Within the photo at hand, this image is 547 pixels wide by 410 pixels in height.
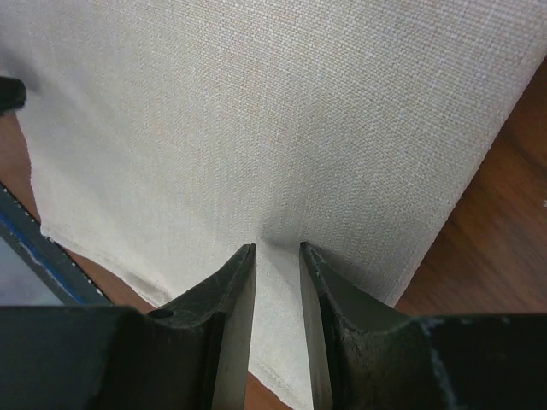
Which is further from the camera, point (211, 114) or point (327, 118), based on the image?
point (211, 114)

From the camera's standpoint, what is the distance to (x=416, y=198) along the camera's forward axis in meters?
0.111

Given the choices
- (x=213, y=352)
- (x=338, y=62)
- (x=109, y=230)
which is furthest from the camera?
(x=109, y=230)

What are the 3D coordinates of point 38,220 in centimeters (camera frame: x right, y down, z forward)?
(-23.3, 1.0, 32.0)

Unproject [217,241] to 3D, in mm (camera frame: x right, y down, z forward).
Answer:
(-33, 16, 176)

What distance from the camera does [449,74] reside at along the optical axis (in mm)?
89

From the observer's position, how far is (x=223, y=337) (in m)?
0.068

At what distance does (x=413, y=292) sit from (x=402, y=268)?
0.016 meters

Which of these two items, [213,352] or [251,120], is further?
[251,120]

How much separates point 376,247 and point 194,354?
0.091 meters

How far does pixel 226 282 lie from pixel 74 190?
7.41 inches

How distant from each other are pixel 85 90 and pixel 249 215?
10.9 centimetres

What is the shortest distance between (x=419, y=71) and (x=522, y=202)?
49mm

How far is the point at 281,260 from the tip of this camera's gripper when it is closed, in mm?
10

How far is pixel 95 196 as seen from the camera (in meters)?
0.221

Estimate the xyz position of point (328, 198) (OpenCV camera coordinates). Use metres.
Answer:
(0.018, -0.004, 0.127)

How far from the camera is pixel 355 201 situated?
122 millimetres

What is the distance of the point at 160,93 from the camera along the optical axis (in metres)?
0.146

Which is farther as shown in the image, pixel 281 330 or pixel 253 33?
pixel 281 330

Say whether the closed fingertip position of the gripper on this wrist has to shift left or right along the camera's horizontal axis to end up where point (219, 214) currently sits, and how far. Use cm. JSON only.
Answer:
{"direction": "left", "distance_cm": 2.8}

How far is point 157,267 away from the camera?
223 mm

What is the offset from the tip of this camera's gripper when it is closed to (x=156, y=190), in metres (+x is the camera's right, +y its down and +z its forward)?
(-0.066, -0.028, 0.033)

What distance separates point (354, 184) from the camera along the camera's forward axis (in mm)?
119

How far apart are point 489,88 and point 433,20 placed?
0.074 ft

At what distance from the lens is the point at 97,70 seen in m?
0.160

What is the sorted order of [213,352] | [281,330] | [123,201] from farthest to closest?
[123,201] → [281,330] → [213,352]

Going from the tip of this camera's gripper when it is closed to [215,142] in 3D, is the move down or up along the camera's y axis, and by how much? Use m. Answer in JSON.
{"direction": "up", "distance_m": 0.047}
